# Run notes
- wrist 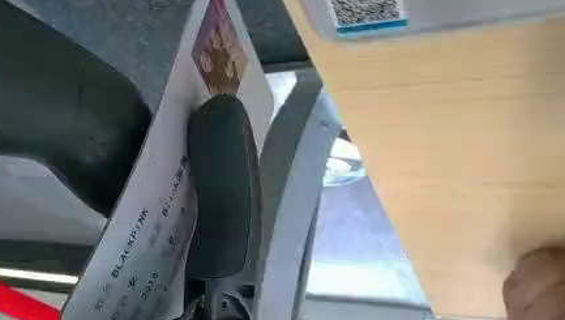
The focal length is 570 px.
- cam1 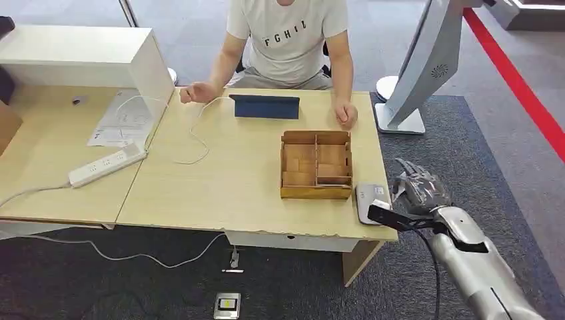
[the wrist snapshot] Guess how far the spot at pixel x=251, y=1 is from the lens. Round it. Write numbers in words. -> One hundred thirty centimetres.
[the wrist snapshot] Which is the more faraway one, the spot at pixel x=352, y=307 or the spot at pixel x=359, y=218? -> The spot at pixel x=352, y=307.
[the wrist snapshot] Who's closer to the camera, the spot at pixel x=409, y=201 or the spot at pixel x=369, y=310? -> The spot at pixel x=409, y=201.
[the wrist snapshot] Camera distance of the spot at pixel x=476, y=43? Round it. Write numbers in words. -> Twenty-three centimetres.
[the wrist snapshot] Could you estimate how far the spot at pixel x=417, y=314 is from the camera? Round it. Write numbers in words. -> Three hundred thirty-three centimetres.
